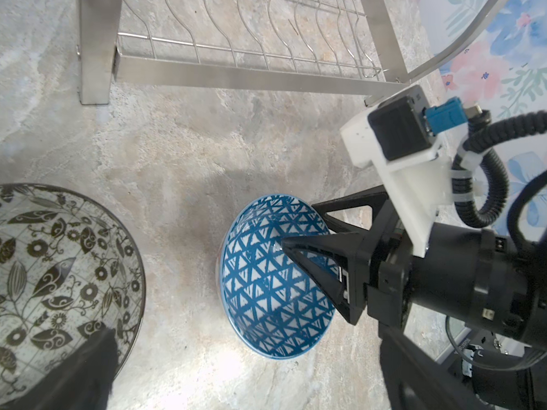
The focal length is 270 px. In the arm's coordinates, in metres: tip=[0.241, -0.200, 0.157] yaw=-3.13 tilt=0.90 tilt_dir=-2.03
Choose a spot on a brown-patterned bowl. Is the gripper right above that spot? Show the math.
Brown-patterned bowl: at (11, 269)
Spot straight below the gripper: (156, 307)
Offset right in the image ≈ -0.093 m
Offset up in the image ≈ 0.026 m
Image right, in the arm's axes = (cos(yaw), sin(yaw)) = (cos(-3.13), sin(-3.13)) = (-1.000, -0.012)
Image up, in the arm's axes = (-sin(yaw), cos(yaw)) = (0.012, -1.000)
Move = offset right × image right + offset up × image up = -0.093 × (-1.000, -0.012) + 0.026 × (0.012, -1.000) = (0.093, -0.025) m
Target = tip + move = (0.241, -0.200) + (0.093, -0.025) = (0.334, -0.225) m
Distance to move = √(0.093² + (-0.025)²) = 0.096 m
Lined up (within 0.02 m)? 0.096 ≥ 0.02, so no
